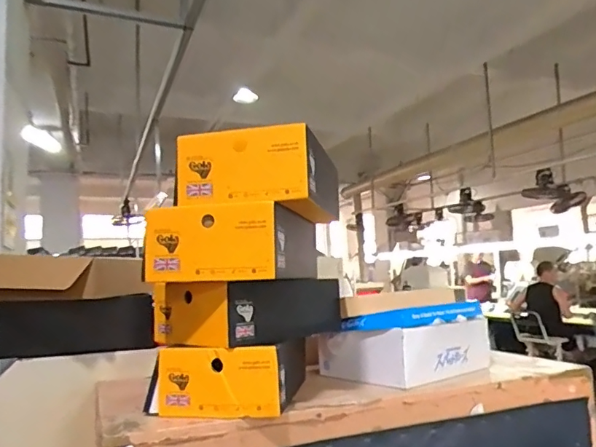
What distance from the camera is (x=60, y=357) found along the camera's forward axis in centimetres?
100.9

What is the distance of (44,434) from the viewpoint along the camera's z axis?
101.3 centimetres

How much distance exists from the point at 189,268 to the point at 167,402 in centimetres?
21.3

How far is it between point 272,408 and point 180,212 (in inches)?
13.23

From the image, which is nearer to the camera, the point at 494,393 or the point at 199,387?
the point at 199,387

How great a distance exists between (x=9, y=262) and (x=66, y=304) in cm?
13.2

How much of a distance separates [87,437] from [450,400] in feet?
2.485

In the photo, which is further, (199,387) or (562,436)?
(562,436)

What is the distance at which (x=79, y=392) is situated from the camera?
1.017m

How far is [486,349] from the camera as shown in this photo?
1.074 meters

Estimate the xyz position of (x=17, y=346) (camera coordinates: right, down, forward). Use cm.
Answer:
(-56.0, 24.5, 97.8)

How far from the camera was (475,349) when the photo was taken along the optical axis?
1.052m

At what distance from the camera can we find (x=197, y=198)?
79.4 cm

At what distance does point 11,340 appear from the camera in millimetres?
972

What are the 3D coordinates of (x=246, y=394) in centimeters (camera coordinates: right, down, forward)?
(-7.9, 26.2, 75.2)

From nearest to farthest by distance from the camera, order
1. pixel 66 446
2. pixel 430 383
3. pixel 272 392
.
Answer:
1. pixel 272 392
2. pixel 430 383
3. pixel 66 446

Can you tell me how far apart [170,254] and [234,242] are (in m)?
0.106

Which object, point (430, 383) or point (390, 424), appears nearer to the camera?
point (390, 424)

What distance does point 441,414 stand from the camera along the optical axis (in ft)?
2.941

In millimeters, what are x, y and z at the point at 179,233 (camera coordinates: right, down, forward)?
(-186, 15, 770)

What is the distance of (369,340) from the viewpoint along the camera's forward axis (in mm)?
977

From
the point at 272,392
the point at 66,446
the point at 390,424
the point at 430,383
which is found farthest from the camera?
the point at 66,446

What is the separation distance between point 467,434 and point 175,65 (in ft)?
6.641
